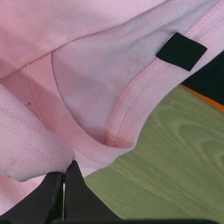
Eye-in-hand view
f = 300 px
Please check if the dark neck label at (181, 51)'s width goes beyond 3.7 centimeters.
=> No
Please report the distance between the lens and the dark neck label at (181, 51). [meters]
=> 0.156 meters or so.
